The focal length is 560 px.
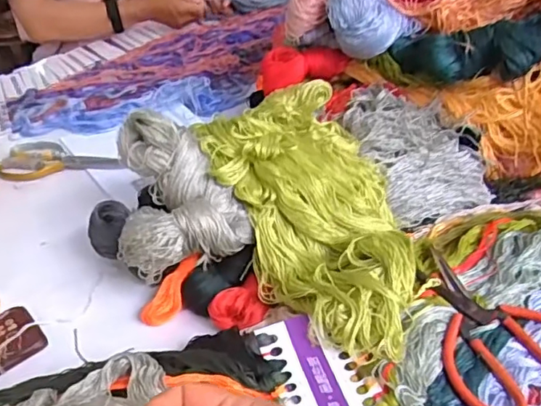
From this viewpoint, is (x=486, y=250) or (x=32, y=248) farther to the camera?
(x=32, y=248)

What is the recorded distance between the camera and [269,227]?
1.934ft

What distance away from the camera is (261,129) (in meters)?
0.648

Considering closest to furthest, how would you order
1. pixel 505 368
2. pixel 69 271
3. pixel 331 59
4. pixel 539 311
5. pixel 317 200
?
pixel 505 368 < pixel 539 311 < pixel 317 200 < pixel 69 271 < pixel 331 59

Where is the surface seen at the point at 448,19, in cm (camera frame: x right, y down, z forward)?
(23.8, -24.1, 77.1)

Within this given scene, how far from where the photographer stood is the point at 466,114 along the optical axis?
739 millimetres

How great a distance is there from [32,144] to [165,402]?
0.778m

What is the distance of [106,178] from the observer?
2.812 ft

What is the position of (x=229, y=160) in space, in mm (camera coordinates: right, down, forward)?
(-46, -46, 630)

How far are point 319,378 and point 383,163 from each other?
293 millimetres

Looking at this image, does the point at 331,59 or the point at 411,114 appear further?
the point at 331,59

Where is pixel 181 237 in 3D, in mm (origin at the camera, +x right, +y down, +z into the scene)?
(-92, 37, 575)

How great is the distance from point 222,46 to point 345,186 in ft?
2.142

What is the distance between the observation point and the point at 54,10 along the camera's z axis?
125.8cm

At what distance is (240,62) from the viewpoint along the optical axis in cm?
111.5

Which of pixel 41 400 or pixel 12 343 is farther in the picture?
pixel 12 343

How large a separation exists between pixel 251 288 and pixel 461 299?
0.217 m

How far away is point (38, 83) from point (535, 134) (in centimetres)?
92.1

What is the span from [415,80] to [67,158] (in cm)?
53.8

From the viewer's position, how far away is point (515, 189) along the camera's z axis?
0.710 m

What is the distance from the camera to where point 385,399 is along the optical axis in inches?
17.45

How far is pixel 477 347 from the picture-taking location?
477 millimetres

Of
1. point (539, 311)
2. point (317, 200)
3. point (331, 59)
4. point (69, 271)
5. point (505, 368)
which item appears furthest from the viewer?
point (331, 59)
